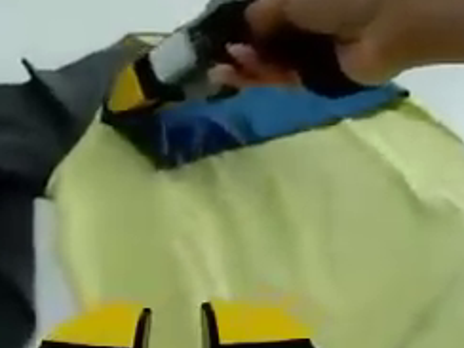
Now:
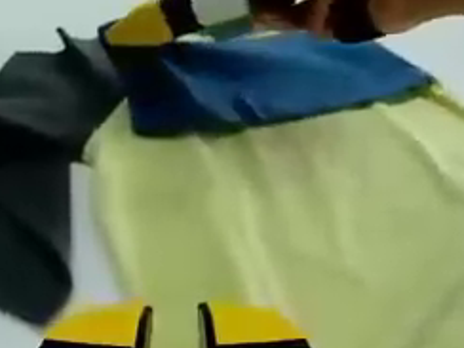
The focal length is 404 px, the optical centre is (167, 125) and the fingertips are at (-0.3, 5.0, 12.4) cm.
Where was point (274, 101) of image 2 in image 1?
[238, 125]
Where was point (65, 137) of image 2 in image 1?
[29, 173]
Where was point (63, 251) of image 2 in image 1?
[27, 288]
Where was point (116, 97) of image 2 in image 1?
[79, 129]
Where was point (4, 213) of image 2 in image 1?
out of view
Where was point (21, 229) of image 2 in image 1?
out of view
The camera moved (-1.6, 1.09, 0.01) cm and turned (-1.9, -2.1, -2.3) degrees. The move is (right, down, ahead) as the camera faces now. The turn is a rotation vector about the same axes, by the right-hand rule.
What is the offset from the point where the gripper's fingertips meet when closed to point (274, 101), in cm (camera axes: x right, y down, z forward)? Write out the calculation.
Same point in image 1: (238, 125)
Lens distortion: too large to triangulate
Depth ≈ 30.0 cm
Right of the camera ≈ 8.2 cm
Down from the camera ≈ -1.8 cm
From the fingertips = (right, down, depth) − fingertips = (8.2, -1.8, 30.0) − (-0.3, 5.0, 12.4) = (8.5, -6.8, 17.6) cm
Is that point where the fingertips would close? no
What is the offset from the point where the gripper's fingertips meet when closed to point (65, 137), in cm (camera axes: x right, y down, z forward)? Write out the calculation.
Same point in image 1: (29, 173)
Lens distortion: too large to triangulate
Depth ≈ 25.0 cm
Right of the camera = (x − centre x) × depth ÷ focal length = (65 − 167) × 25.0 ÷ 404 = -6.3 cm
Down from the camera = (y − centre y) × depth ÷ focal length = (137 − 125) × 25.0 ÷ 404 = 0.7 cm
From the fingertips = (right, down, depth) − fingertips = (-6.3, 0.7, 25.0) − (-0.3, 5.0, 12.4) = (-6.0, -4.3, 12.6) cm
Is that point where the fingertips would close? no
